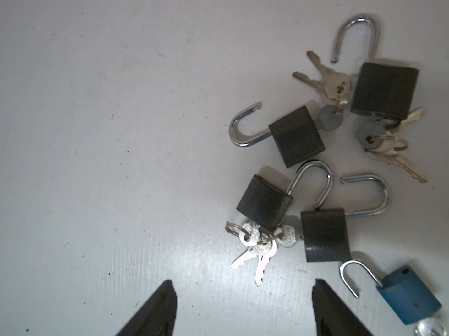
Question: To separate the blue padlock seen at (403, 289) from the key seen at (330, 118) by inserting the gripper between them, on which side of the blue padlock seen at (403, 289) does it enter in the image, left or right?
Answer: Left.

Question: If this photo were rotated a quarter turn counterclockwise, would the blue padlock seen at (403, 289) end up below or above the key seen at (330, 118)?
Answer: Above.

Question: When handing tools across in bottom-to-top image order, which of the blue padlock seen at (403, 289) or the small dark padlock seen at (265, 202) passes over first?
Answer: The blue padlock.

